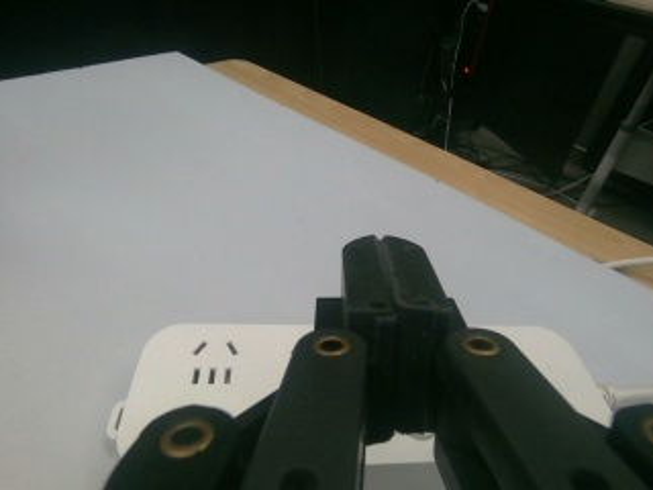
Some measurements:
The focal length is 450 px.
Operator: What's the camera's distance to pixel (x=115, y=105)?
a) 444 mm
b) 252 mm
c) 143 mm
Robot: a) 444 mm
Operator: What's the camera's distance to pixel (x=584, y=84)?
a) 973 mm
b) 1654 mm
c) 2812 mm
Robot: b) 1654 mm
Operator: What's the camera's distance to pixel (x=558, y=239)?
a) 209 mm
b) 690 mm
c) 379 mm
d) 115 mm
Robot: c) 379 mm
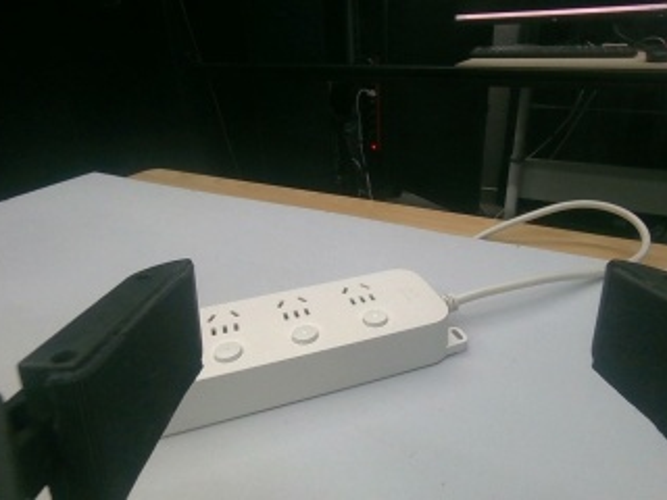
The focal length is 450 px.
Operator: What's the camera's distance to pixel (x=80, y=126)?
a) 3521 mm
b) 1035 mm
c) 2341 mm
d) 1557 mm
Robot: b) 1035 mm
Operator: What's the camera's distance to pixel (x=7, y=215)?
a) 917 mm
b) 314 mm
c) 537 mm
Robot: c) 537 mm
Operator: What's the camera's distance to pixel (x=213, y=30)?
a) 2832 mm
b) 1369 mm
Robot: b) 1369 mm
